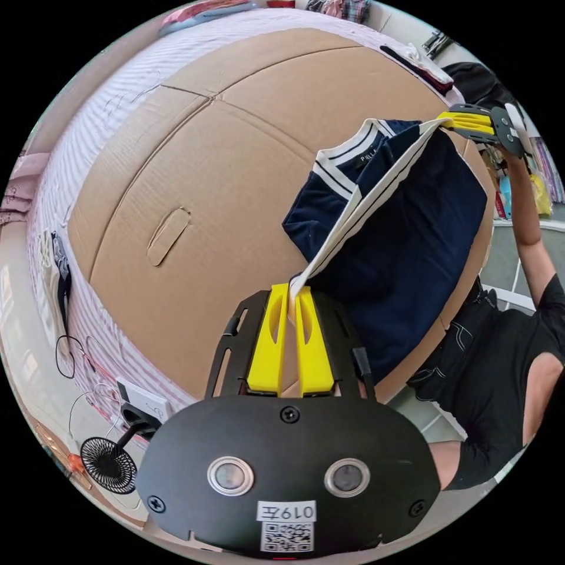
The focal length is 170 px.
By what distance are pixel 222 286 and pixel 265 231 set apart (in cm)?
17.2

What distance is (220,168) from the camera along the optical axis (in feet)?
1.118

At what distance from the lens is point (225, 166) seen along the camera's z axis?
0.341 m

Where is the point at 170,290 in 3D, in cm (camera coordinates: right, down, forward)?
(-31.0, 0.9, 38.8)

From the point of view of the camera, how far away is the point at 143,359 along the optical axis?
1.403ft

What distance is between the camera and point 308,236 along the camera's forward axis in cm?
35.5

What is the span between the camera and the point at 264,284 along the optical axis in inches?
15.69

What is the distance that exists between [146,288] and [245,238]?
0.328m

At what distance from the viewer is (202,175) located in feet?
1.117

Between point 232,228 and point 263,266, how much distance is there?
0.389 ft

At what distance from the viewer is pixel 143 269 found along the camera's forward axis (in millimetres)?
373

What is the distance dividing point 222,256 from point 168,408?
653mm

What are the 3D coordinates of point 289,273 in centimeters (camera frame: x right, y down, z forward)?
(1.2, -3.2, 39.7)

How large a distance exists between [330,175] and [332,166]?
0.099ft

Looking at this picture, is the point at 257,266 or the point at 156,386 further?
the point at 156,386

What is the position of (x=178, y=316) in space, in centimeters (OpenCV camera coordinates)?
(-29.3, 8.2, 40.1)

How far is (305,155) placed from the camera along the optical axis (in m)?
0.348

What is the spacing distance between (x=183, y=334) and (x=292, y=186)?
49.0cm

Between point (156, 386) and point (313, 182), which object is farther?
point (156, 386)

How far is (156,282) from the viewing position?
0.382 m

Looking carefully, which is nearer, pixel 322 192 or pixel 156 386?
pixel 322 192
